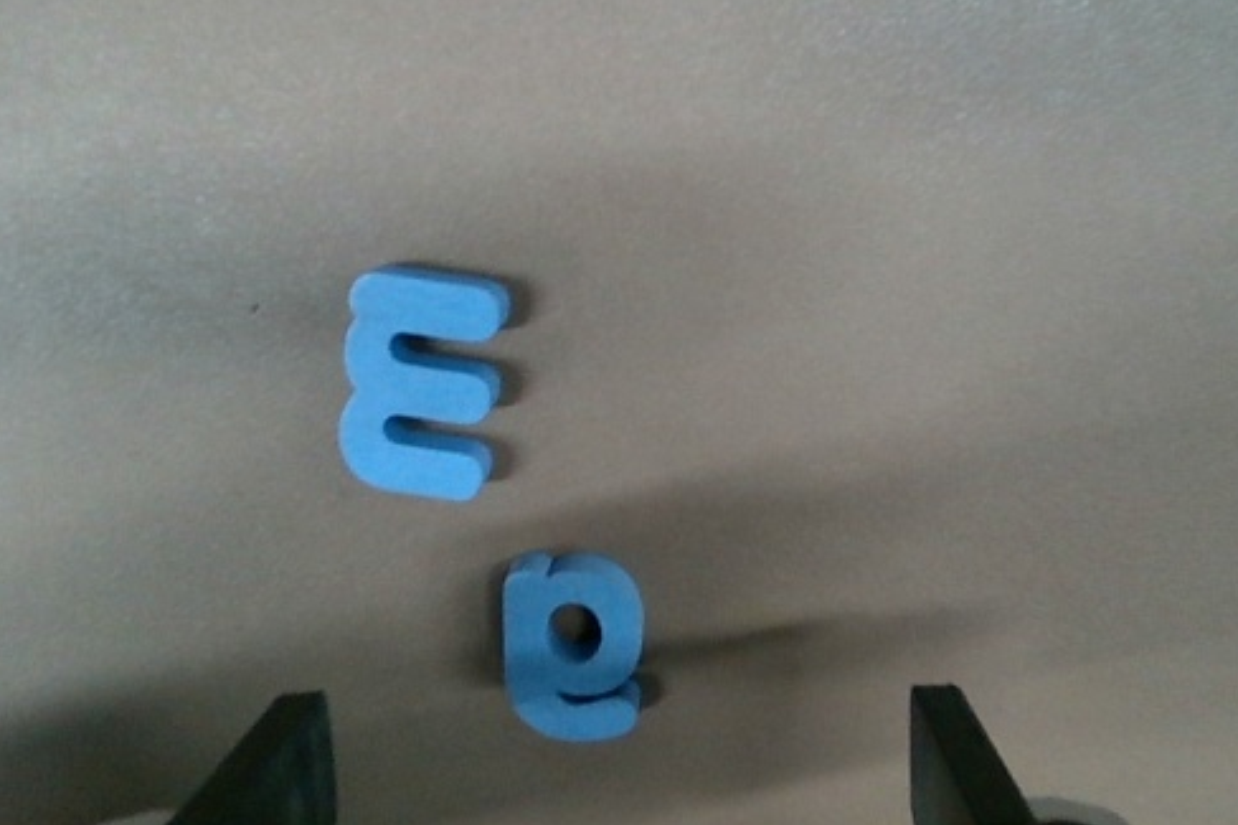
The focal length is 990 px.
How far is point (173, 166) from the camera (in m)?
0.156
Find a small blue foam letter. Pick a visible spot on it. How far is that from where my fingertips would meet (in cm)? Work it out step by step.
Where the fingertips would meet: at (623, 701), depth ≈ 16.4 cm
Small blue foam letter: at (572, 689), depth ≈ 16.8 cm
Ahead = object depth - fingertip depth = 16.8 - 16.4 = 0.4 cm
Right of the fingertips ≈ -0.9 cm
Down from the fingertips ≈ -0.1 cm
Total distance = √(ahead² + right² + down²) = √(0.4² + (-0.9)² + (-0.1)²) = 1.0 cm
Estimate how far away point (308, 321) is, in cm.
16.2
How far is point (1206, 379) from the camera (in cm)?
16.1
